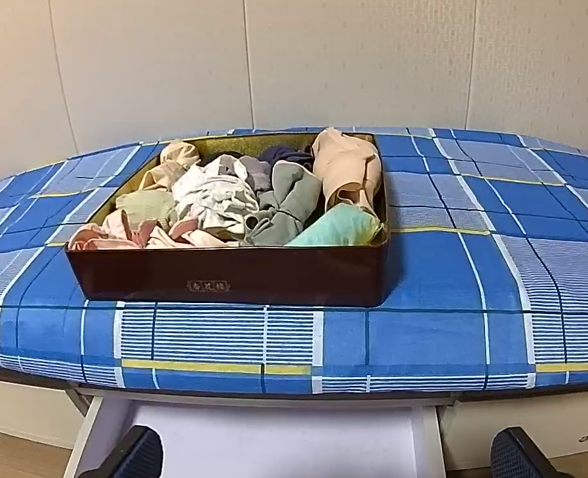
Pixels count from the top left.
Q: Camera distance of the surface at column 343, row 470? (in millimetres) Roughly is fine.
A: About 427 mm from the camera.
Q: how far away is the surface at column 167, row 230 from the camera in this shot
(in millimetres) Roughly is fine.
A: Around 362 mm.
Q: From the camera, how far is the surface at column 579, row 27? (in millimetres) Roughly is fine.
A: 545 mm, roughly.
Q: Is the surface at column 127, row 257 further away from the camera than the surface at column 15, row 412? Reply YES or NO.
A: NO
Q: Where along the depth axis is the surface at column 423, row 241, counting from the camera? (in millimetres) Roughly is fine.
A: The depth is 386 mm.
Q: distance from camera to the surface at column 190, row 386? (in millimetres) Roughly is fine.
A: The camera is 318 mm from the surface at column 190, row 386.
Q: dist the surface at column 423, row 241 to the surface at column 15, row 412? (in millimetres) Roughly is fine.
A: Just about 710 mm.
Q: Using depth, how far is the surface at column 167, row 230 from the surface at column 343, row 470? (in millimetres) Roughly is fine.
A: Looks like 351 mm.
